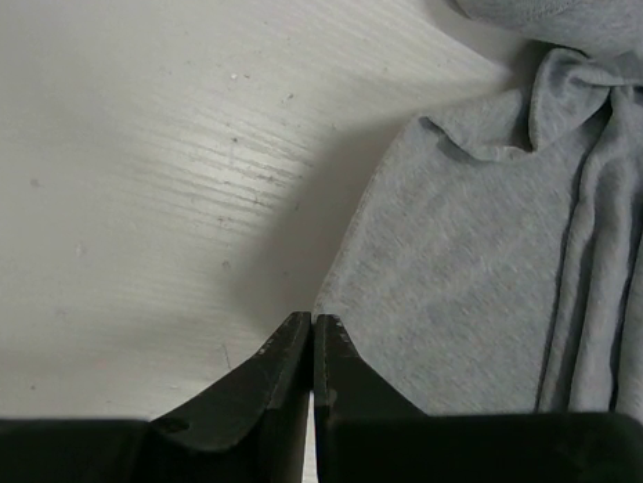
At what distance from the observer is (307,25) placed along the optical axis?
8.34 inches

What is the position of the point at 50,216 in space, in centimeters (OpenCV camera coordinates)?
(-8.7, -0.8, 17.4)

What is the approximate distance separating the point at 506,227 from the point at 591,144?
0.230 feet

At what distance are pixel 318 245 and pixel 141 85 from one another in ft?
0.28

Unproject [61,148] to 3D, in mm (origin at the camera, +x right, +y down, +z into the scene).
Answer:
(-84, -30, 176)

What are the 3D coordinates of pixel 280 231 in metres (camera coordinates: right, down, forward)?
(-0.016, -0.004, 0.208)

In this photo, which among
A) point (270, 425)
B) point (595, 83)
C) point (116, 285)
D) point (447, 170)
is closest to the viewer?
point (270, 425)

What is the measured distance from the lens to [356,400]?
84 mm

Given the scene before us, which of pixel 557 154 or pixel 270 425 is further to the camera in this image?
pixel 557 154

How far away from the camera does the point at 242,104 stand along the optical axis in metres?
0.20

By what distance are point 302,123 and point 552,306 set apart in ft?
0.52

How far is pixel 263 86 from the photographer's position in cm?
20.5

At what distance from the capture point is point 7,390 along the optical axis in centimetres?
16.9

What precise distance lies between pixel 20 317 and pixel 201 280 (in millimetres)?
59

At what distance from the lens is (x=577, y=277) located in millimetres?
268

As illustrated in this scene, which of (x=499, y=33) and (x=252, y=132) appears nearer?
(x=252, y=132)

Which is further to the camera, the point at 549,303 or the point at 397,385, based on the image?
the point at 549,303

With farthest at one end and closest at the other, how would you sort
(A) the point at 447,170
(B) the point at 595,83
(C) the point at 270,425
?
1. (B) the point at 595,83
2. (A) the point at 447,170
3. (C) the point at 270,425

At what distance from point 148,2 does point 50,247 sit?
0.09 m

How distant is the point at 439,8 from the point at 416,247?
0.343 ft

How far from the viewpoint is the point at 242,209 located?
0.20m

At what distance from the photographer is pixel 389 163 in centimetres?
22.2

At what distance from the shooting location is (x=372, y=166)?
8.89 inches
